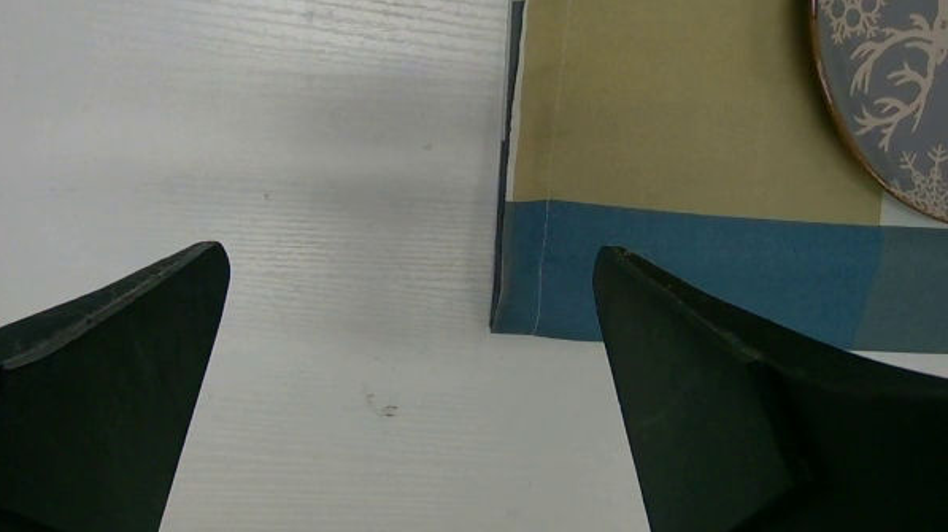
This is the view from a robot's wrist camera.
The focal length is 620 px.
With columns numbered from the left edge, is the column shift that would bring the plate seen at <902, 50> to the centre positive or negative?
=> negative
Would the NumPy slice img[:, img.shape[1] // 2:] include the part of the plate seen at <902, 50>?
=> yes
